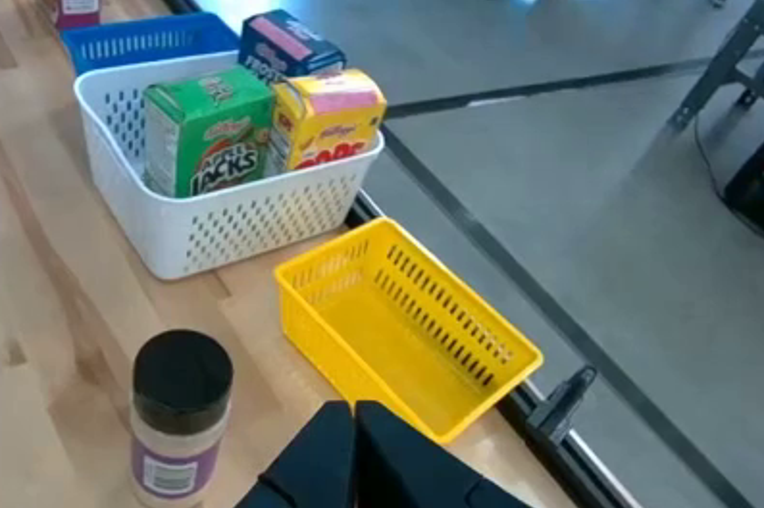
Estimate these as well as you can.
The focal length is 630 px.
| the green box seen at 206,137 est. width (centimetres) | 8.5 |
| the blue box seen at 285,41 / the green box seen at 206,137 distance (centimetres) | 10.9 |
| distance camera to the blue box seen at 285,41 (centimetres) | 44.0 |
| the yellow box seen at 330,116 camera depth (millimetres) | 416 |
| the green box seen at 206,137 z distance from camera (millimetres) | 389 |
